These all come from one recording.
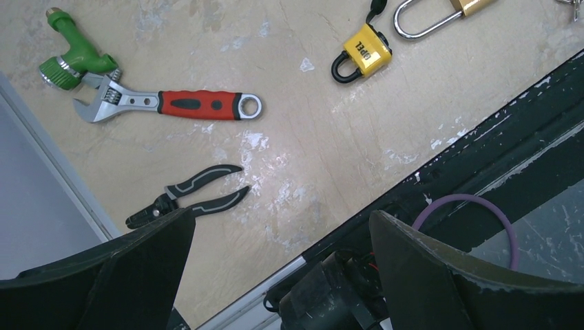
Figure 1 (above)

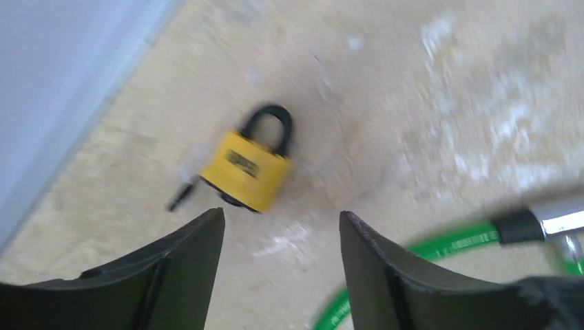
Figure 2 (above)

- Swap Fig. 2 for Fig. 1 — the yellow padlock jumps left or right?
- right
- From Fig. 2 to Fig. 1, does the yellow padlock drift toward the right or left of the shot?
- right
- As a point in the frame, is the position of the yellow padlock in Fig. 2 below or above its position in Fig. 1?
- below
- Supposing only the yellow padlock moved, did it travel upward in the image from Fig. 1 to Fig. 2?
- no
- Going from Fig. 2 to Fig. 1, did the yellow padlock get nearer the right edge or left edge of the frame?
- right edge
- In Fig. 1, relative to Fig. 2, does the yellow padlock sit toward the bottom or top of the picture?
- top
